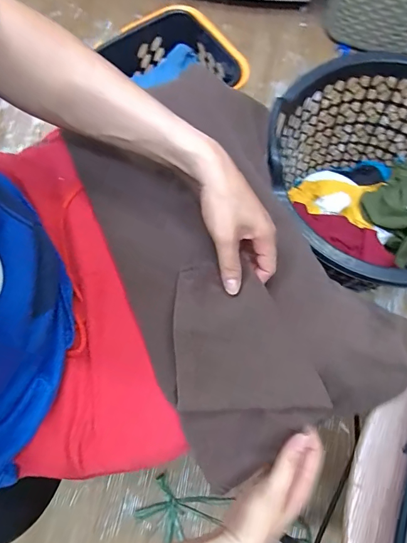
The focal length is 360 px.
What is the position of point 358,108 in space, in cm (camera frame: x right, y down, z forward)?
(34.7, -35.4, 77.0)

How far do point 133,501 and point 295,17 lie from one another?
144.9 cm

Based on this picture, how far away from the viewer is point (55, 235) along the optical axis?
42.7 centimetres

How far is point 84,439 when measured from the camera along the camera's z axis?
37.1 cm

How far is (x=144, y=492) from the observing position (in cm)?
79.8

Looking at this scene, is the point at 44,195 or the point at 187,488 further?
the point at 187,488

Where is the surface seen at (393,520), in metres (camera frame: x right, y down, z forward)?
(0.224, 0.290, 0.384)

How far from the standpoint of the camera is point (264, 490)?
0.332m

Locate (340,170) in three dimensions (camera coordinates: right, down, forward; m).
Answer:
(0.375, -0.266, 0.937)

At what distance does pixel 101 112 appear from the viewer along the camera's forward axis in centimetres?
34.9

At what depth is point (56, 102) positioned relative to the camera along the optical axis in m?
0.351

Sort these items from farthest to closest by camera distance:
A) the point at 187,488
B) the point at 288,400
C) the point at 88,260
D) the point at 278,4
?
the point at 278,4 → the point at 187,488 → the point at 88,260 → the point at 288,400

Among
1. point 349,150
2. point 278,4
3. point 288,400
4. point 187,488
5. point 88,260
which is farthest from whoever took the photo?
point 278,4

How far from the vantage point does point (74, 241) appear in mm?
423

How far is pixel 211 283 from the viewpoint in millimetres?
381

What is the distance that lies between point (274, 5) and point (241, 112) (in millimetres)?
857

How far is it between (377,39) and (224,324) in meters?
1.101

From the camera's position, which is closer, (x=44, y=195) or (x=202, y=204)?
(x=202, y=204)

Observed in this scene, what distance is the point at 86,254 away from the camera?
417 millimetres

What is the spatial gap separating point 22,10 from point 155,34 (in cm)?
55.7

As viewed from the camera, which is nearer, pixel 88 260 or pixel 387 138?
pixel 88 260

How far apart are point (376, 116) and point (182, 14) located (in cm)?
46.6

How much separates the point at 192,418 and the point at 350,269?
0.371 metres
